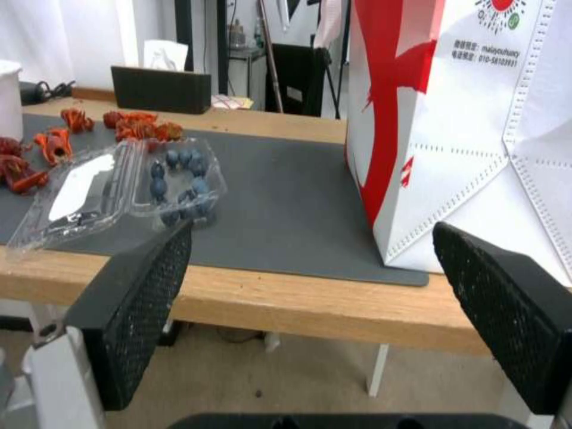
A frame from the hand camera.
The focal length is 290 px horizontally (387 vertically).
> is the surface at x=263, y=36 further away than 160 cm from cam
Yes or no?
Yes.
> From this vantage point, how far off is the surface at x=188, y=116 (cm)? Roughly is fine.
Its depth is about 75 cm.
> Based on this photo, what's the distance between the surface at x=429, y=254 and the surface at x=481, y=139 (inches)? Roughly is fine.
It's about 4 in.
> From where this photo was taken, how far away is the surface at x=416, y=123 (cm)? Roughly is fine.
Somewhere near 25 cm.
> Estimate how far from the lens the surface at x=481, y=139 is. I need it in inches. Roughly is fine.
Looks like 10 in.
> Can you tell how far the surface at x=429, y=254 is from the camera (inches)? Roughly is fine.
The surface at x=429, y=254 sits about 11 in away.
